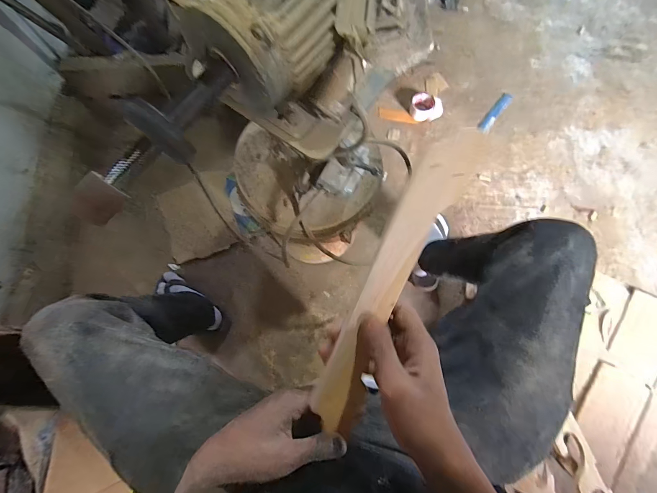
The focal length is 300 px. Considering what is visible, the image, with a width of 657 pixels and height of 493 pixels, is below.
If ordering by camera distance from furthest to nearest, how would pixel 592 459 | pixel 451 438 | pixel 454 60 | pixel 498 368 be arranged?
pixel 454 60 > pixel 592 459 > pixel 498 368 > pixel 451 438

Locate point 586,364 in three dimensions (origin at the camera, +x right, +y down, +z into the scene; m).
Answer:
(0.699, 0.321, 0.809)

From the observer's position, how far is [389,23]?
3.232ft

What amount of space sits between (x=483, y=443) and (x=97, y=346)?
47.1 centimetres

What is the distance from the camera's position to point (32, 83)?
2.587 feet

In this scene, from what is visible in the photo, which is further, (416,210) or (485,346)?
(485,346)

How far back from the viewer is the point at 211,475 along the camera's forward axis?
0.239m

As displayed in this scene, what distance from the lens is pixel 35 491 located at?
0.456 meters

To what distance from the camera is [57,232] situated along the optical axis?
0.760 meters

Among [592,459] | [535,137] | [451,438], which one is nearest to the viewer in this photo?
[451,438]

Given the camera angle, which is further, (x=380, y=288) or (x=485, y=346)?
(x=485, y=346)

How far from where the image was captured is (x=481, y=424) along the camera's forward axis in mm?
356

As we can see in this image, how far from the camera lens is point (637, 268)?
876 millimetres

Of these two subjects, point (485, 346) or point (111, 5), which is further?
point (111, 5)

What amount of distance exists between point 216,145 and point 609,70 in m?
1.447

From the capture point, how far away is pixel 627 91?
1.041 meters

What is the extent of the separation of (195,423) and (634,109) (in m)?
1.529

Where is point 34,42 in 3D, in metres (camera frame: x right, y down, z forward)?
(-0.778, -0.542, 0.791)

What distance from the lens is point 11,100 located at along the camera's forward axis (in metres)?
0.734

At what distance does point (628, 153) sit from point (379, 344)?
4.115 feet

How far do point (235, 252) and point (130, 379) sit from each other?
0.578 meters

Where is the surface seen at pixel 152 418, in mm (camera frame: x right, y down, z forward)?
(-206, 202, 350)

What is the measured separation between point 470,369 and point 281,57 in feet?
1.358
